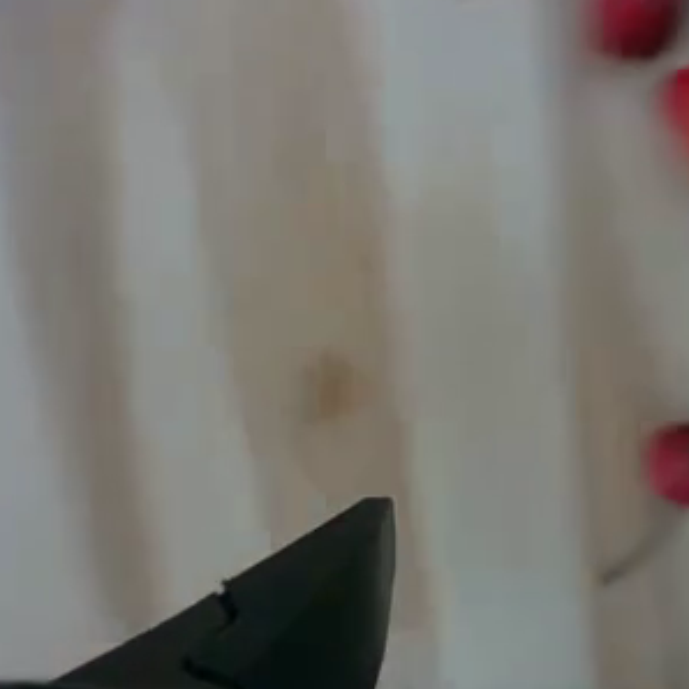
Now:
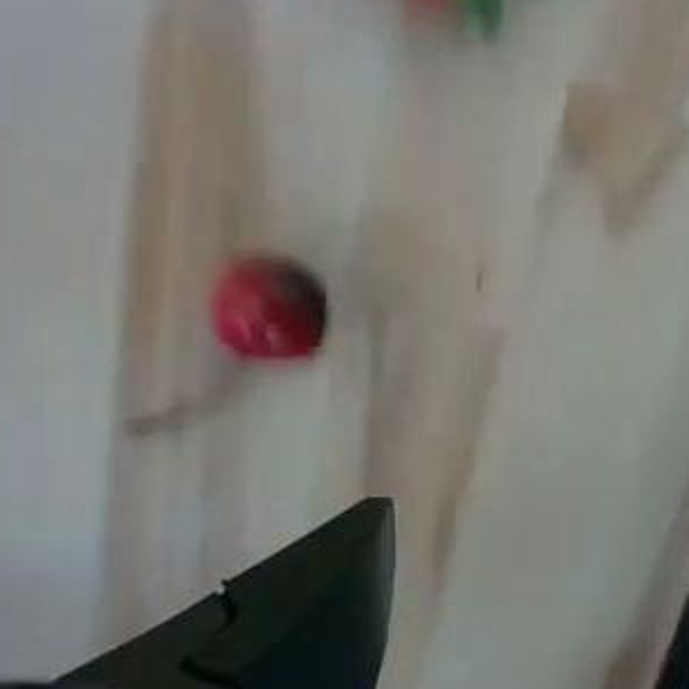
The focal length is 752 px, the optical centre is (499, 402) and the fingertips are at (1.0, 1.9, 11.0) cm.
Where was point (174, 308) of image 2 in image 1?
[616, 480]
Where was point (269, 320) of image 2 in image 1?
out of view
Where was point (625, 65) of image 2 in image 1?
out of view
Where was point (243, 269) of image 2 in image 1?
[661, 437]
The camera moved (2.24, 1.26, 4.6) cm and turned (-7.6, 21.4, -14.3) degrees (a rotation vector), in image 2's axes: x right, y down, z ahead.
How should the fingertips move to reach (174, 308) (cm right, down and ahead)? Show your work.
Same point in image 1: (616, 480)
Lens distortion: small
With the camera's turn undone = (616, 480) rotated by (7.6, -21.4, 14.3) degrees = (323, 371)
Shift in x = 323 - 174 = 149 px
Pixels from centre = 323 - 499 = -176 px
Depth = (focal length × move right - pixels from centre × move ahead) / shift = (752 × 2.24 - (-176) × 4.6) / 149 = (1684.48 - (-809.6)) / 149 = 2494.08 / 149 = 16.7 cm
Right of the camera = (x - centre x) × depth / focal length = (174 - 499) × 16.7 / 752 = -7.2 cm
Down from the camera = (y - centre y) × depth / focal length = (308 - 402) × 16.7 / 752 = -2.1 cm
From the fingertips = (right, down, depth) - fingertips = (-7.2, -2.1, 16.7) - (1.0, 1.9, 11.0) = (-8.2, -4.0, 5.7) cm
Between the fingers? no
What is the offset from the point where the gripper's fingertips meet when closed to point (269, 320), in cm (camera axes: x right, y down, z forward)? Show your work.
Same point in image 1: out of view, so can't triangulate
Depth by eye ≈ 16.2 cm
Right of the camera = (x - centre x) × depth / focal length = (269 - 499) × 16.2 / 752 = -5.0 cm
Down from the camera = (y - centre y) × depth / focal length = (320 - 402) × 16.2 / 752 = -1.8 cm
From the fingertips = (right, down, depth) - fingertips = (-5.0, -1.8, 16.2) - (1.0, 1.9, 11.0) = (-6.0, -3.7, 5.2) cm
Between the fingers? no
